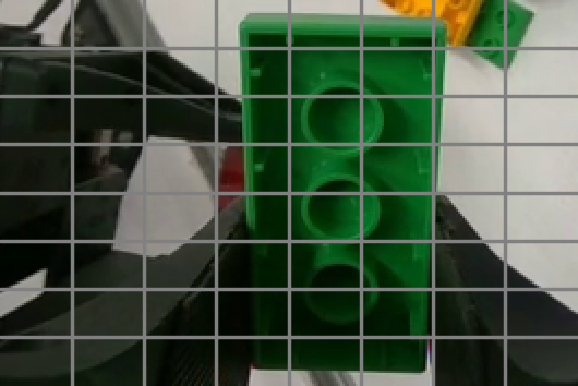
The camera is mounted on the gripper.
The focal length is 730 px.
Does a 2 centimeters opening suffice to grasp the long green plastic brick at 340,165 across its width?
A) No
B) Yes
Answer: A) No
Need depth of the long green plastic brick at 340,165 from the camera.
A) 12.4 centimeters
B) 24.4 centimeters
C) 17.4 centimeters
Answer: A) 12.4 centimeters
